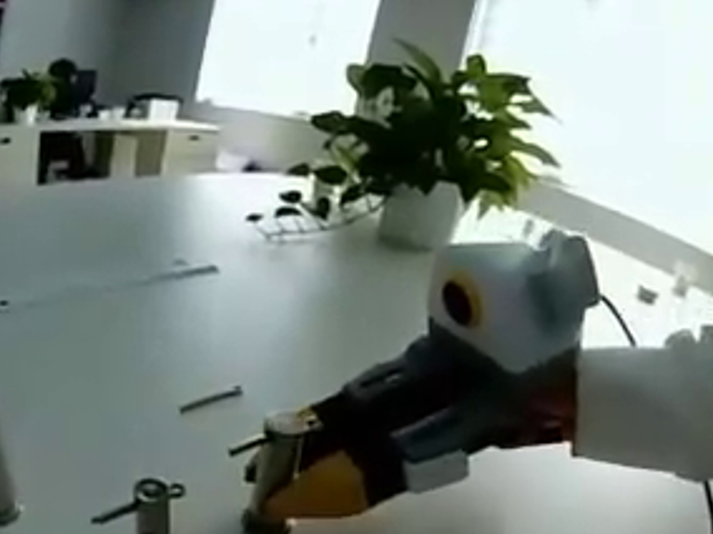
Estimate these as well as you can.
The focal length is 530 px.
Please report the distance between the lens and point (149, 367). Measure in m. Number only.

0.371

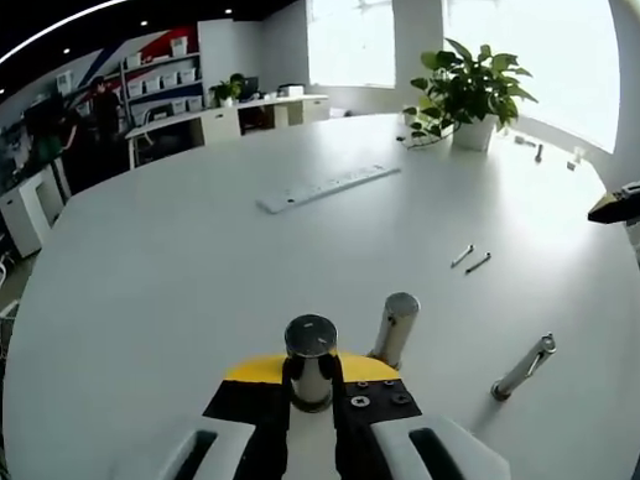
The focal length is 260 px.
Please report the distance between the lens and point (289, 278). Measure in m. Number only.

0.251

